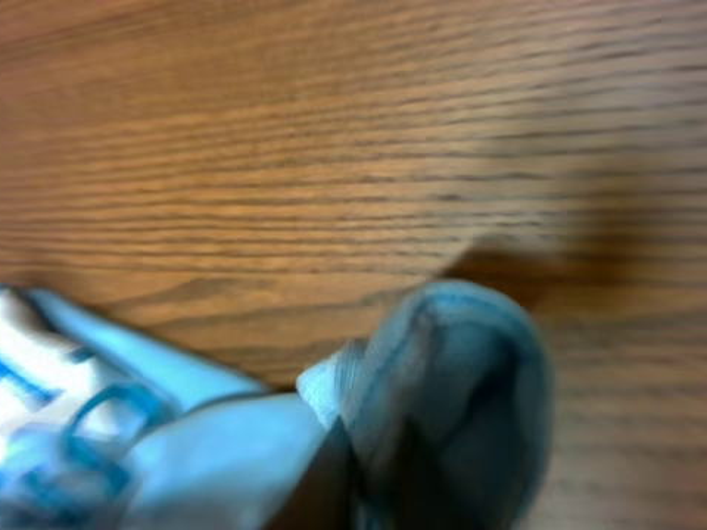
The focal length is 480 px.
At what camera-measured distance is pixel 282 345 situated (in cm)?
16.0

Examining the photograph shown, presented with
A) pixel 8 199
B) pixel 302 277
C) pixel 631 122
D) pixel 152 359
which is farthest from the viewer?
pixel 8 199

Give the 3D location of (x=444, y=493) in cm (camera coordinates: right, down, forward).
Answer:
(1.2, 3.0, 6.1)

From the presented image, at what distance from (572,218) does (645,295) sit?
0.026 meters

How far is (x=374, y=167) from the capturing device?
0.137 m

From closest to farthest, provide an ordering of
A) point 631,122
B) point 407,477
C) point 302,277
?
1. point 407,477
2. point 631,122
3. point 302,277

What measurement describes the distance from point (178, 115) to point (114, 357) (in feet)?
0.306

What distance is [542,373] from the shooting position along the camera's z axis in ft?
0.409

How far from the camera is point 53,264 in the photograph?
0.200 metres

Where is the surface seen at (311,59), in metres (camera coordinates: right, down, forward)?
(-0.012, -0.060, 0.140)

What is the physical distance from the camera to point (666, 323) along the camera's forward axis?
0.113 metres

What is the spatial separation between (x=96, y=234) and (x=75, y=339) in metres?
0.041

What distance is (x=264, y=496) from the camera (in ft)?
0.485

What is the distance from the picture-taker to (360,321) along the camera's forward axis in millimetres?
147

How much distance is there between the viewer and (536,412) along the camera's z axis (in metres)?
0.125

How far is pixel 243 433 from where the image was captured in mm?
158

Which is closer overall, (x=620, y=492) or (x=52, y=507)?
(x=620, y=492)

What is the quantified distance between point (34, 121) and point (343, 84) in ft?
0.440

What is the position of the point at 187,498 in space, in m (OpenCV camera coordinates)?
(-0.053, 0.075, 0.155)

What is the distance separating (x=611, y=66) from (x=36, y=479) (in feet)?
0.718

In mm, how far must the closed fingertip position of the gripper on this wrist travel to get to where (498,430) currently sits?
42

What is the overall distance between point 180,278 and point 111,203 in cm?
4.1

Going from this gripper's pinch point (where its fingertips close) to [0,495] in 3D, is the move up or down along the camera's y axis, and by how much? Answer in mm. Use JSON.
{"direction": "down", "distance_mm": 46}

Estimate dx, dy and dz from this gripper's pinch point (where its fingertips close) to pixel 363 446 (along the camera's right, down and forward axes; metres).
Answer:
(-0.002, -0.004, -0.015)

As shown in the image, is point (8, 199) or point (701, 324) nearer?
point (701, 324)

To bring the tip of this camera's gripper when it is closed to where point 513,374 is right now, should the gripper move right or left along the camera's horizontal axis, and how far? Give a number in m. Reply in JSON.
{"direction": "right", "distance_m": 0.037}
